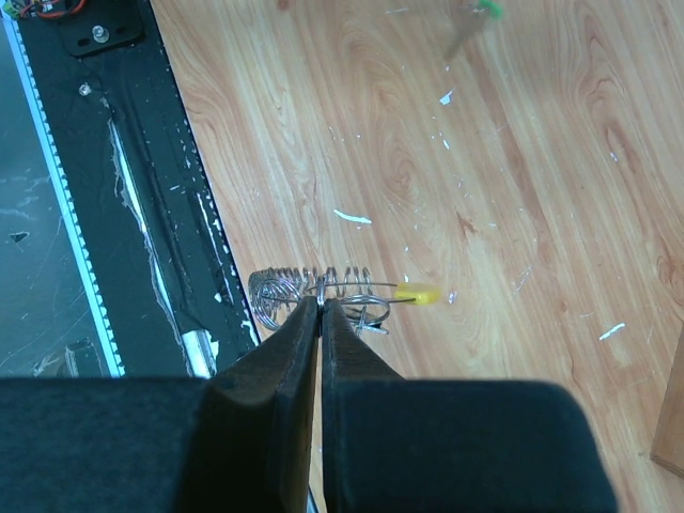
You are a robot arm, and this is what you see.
Q: i need the depth for the point at (105, 115)
Give it in centimetres. Round it. Say it as you would aloud.
A: Thirty-seven centimetres.
Q: Estimate the distance from the camera to the yellow sleeve seen at (419, 294). Give it in centimetres. Round it. Say it as you would aloud.
A: Thirty-six centimetres.
Q: What's the distance from my viewpoint to the black base rail seen at (128, 215) (centimetres)? Round it. Say it as you would aloud.
A: Thirty-six centimetres.
Q: I'd like the distance from the camera to the point at (392, 158). Give it in centimetres. Round it. Say it as you would aloud.
A: Thirty-seven centimetres.
Q: If I'm looking through this camera, how far away is the point at (126, 30) (centimetres)? Round it. Say it as you would aloud.
A: Thirty-seven centimetres.
Q: So how far away from us is the point at (532, 369) in this picture (centimetres)? Round it. Say it as you would aloud.
A: Thirty-six centimetres.
